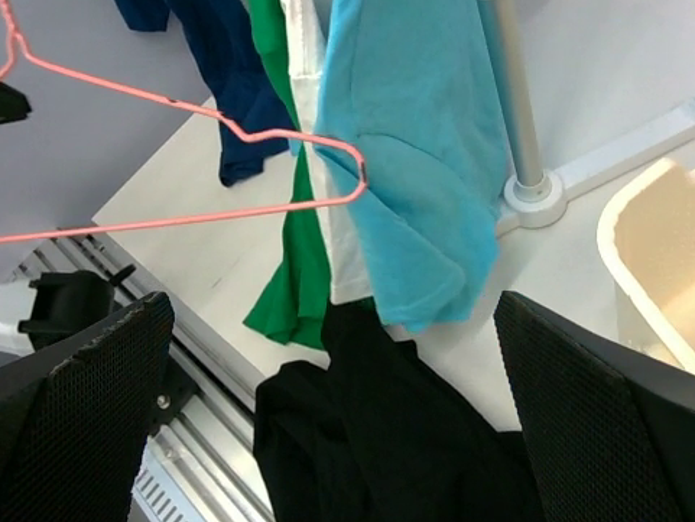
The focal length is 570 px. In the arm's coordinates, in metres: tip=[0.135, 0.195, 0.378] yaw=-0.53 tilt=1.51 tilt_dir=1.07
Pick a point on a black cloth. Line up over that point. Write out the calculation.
Black cloth: pixel (387, 476)
Where the gripper would land: (507, 514)
Offset right in the picture ≈ -0.084 m
Offset up in the picture ≈ 0.032 m
Picture right, in the arm's axes = (cos(yaw), sin(yaw)) = (cos(-0.53), sin(-0.53)) = (0.863, -0.506)
Picture up, in the arm's axes = (-sin(yaw), cos(yaw)) = (0.506, 0.863)
Move = offset right × picture right + offset up × picture up = -0.084 × (0.863, -0.506) + 0.032 × (0.506, 0.863) = (-0.056, 0.070) m
Goal = tip + move = (0.135, 0.195) + (-0.056, 0.070) = (0.079, 0.265) m
Distance to move = √((-0.056)² + 0.070²) = 0.090 m
Lined up to begin with (within 0.02 m)? 0.090 ≥ 0.02, so no
